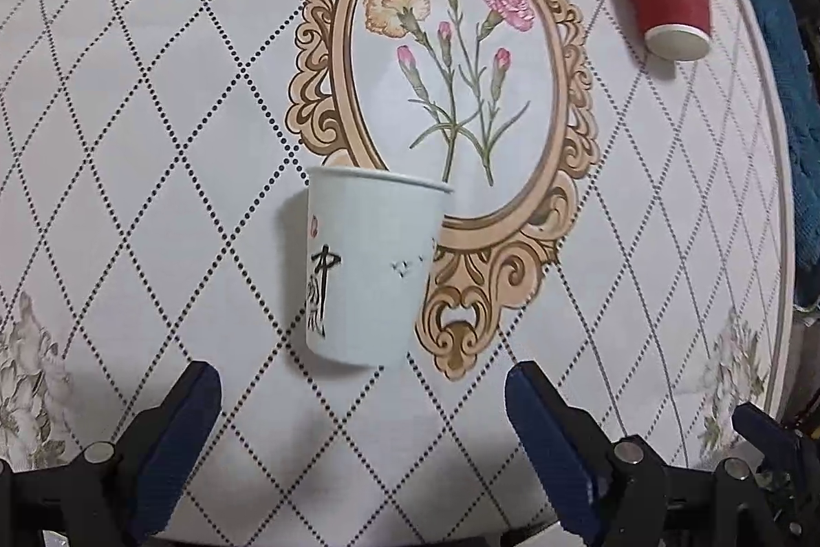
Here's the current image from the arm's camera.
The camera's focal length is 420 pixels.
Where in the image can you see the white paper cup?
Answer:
(x=367, y=266)
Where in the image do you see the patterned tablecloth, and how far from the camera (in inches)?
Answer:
(x=118, y=165), 9.0 in
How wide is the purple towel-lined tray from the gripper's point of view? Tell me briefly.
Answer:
This image doesn't seem to have a purple towel-lined tray in it.
